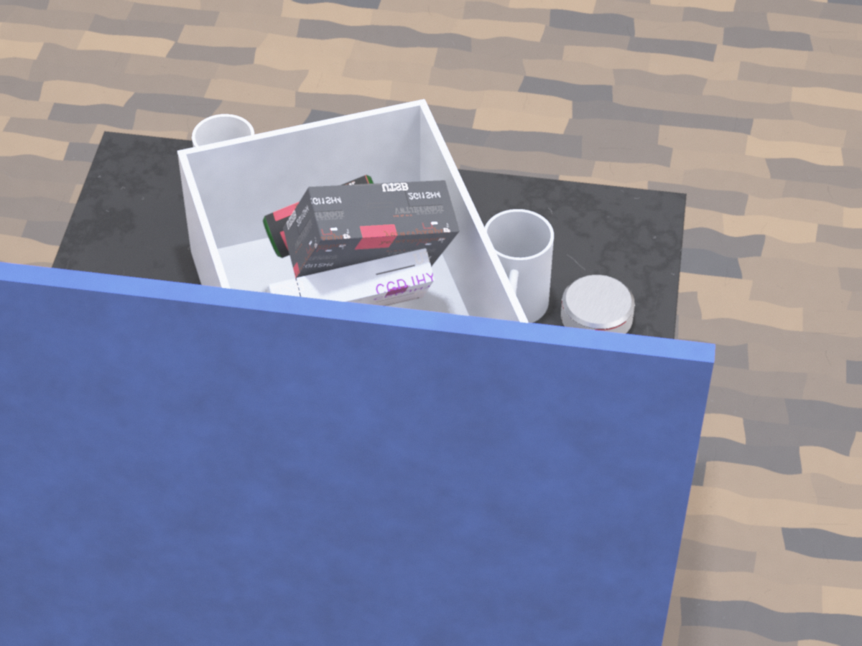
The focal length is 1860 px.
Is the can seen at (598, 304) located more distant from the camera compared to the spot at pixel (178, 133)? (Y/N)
N.
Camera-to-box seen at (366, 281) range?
Approximately 2.06 m.
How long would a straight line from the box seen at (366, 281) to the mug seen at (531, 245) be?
Approximately 0.25 m.
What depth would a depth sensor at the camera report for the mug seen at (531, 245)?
Approximately 2.21 m.
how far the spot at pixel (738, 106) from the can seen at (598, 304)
Approximately 1.35 m.
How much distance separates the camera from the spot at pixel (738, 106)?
Approximately 3.42 m.
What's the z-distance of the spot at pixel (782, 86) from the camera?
Approximately 3.46 m.
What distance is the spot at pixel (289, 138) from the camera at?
Approximately 2.18 m.
